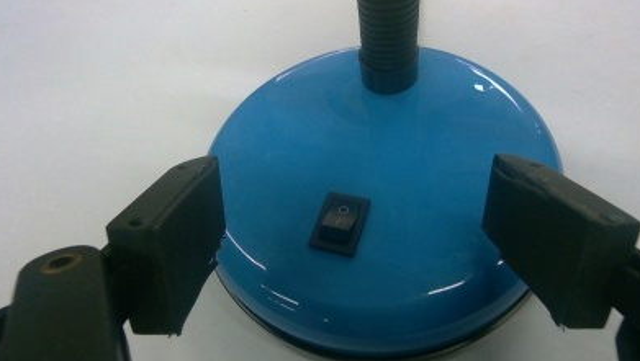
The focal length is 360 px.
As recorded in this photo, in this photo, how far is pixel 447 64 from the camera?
154mm

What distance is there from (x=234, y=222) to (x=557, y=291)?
3.80 inches

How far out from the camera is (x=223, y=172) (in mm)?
141

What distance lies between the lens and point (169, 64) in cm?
23.7

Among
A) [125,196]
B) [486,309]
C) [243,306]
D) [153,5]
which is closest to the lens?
[486,309]

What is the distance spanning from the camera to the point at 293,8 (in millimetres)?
253

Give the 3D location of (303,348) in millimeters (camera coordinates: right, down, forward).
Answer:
(-5, 57, 120)

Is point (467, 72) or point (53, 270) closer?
point (53, 270)

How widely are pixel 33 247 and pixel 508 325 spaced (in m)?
0.201

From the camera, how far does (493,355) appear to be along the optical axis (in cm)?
11.1

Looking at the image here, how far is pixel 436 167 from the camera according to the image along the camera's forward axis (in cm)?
12.5

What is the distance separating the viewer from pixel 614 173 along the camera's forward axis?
13.9cm

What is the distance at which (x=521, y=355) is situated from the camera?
4.30 inches

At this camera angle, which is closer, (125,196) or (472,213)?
(472,213)

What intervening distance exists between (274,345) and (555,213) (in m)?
0.097

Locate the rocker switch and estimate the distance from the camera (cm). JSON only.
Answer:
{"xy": [339, 221], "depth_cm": 11.8}

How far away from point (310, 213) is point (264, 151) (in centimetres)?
3.6

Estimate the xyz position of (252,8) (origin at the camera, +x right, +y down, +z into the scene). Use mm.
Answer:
(-49, -127, 263)
